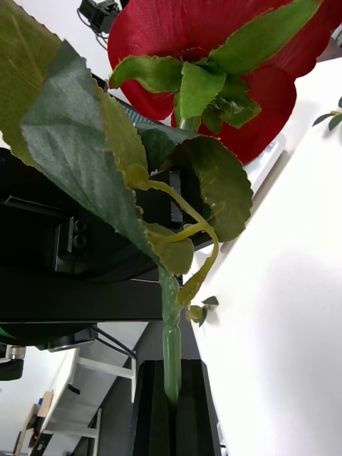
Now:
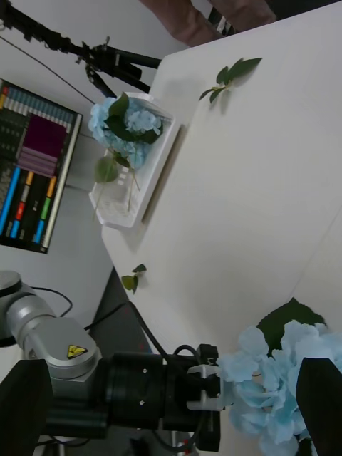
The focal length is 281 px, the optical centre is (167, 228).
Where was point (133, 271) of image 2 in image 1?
[203, 302]
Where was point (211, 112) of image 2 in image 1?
[326, 141]
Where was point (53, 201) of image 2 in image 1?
hidden
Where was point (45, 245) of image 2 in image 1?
hidden
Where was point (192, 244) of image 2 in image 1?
[281, 292]
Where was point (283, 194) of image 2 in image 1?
out of view
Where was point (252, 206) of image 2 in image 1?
out of view
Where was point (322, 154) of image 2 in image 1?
out of view
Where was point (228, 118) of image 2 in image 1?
out of view
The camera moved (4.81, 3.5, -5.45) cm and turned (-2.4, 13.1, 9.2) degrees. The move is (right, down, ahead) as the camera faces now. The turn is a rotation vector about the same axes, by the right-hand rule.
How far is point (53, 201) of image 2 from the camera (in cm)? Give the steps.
Same point in image 1: hidden, so can't triangulate
Depth by eye: about 203.9 cm
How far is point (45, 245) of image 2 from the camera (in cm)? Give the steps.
Same point in image 1: hidden, so can't triangulate
Depth by eye: about 202.4 cm
